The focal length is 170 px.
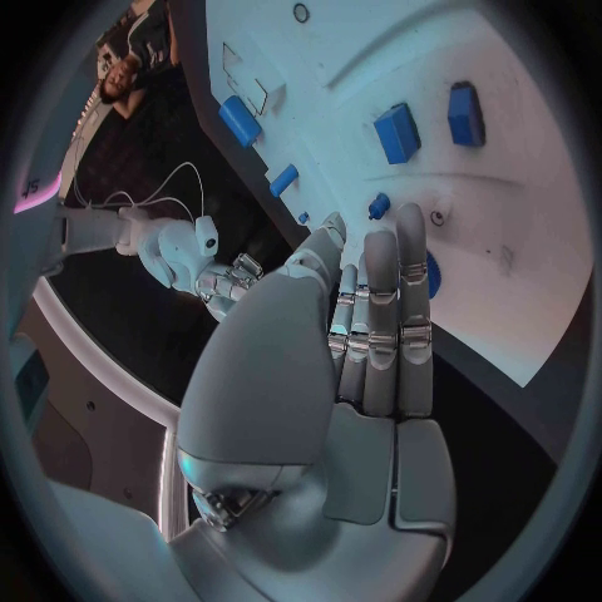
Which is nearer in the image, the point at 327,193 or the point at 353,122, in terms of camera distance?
the point at 353,122

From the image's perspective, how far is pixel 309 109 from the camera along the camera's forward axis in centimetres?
10.9

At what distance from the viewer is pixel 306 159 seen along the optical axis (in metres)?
0.166

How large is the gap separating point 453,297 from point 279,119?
0.758 ft

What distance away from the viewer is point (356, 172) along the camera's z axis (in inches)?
5.00

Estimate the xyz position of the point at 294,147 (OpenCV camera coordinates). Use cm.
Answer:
(-1.1, -13.9, 16.2)

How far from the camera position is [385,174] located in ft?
0.335

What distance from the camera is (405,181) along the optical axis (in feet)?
0.313

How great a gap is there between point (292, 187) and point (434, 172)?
8.20 inches

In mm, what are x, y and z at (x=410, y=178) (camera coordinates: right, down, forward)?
(72, -67, 91)

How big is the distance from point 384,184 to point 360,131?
4.0 cm

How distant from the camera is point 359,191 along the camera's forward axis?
0.144 metres

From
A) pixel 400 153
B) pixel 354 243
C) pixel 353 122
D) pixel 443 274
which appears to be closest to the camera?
pixel 400 153

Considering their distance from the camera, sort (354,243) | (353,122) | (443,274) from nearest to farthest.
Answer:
(353,122), (443,274), (354,243)

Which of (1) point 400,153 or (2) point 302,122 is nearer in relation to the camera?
(1) point 400,153

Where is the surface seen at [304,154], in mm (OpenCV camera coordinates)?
(0, -130, 163)

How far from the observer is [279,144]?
186 mm

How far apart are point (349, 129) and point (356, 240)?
4.98 inches

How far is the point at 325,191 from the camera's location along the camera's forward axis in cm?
18.7

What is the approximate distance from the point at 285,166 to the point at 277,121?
59mm

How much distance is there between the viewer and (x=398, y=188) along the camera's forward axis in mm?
106

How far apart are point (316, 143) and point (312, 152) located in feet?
0.047

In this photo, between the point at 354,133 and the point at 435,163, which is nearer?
the point at 435,163
